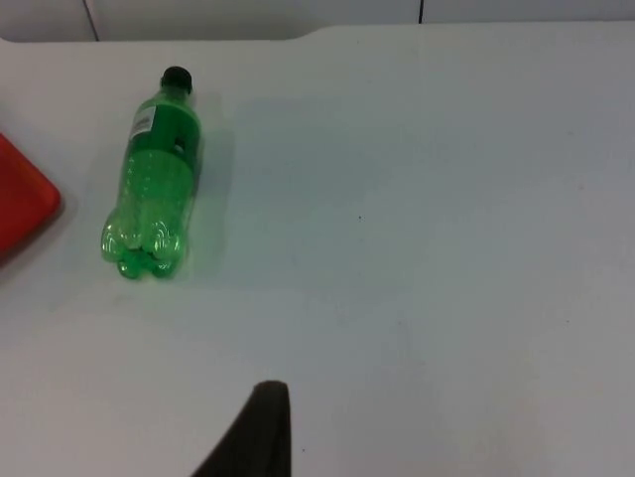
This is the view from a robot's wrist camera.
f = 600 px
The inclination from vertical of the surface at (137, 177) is 65 deg.
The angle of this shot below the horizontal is 50 deg.
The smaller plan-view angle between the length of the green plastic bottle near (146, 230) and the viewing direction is 5 deg.
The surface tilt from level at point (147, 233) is 16 deg.
